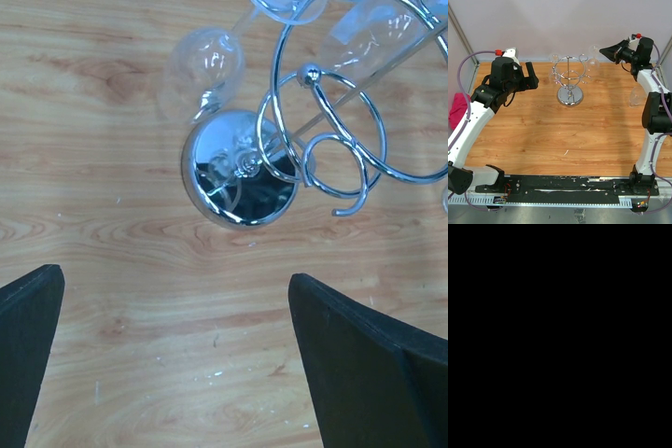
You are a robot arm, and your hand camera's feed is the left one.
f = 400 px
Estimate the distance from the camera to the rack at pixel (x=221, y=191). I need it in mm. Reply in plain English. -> 457 mm or so.
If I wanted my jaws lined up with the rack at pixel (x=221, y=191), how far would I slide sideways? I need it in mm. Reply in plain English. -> It's 48 mm to the right.
